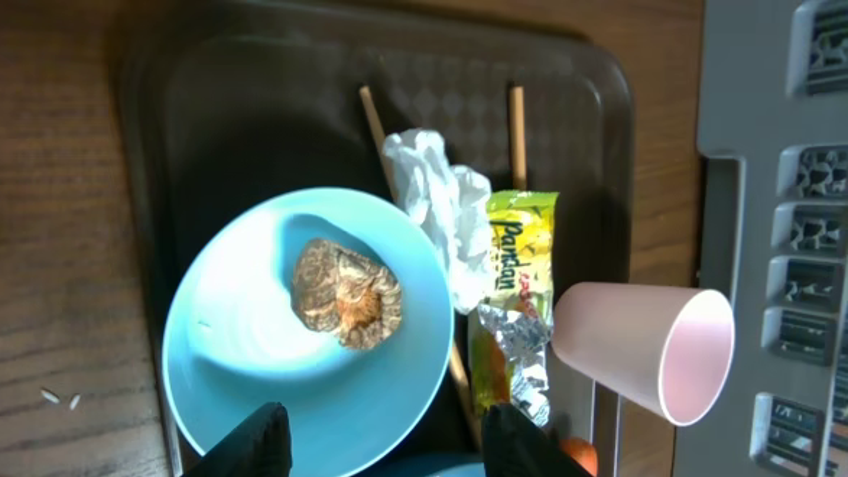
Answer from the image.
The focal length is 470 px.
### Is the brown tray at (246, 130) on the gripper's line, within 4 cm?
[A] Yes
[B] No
B

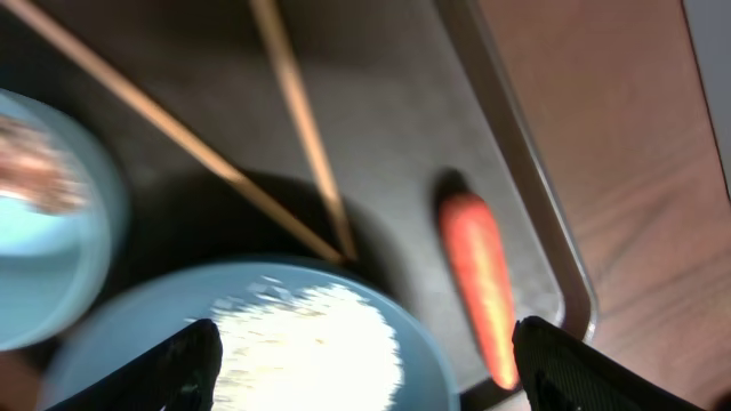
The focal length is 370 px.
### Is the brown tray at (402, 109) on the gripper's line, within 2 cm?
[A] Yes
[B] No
B

